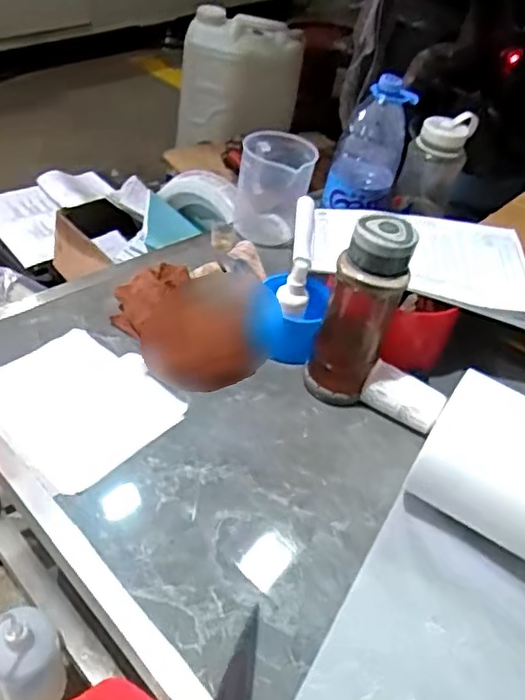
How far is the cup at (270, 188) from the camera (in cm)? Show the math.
Endpoints: (283, 131), (267, 247)
Real size ≈ 18.0 cm
Size in pixels = √((283 − 267)² + (247 − 131)²) = 117 px
Focal length ≈ 660 px
Distance from the camera = focal length × real size / size in pixels = 660 × 18.0 / 117 = 101.5 cm
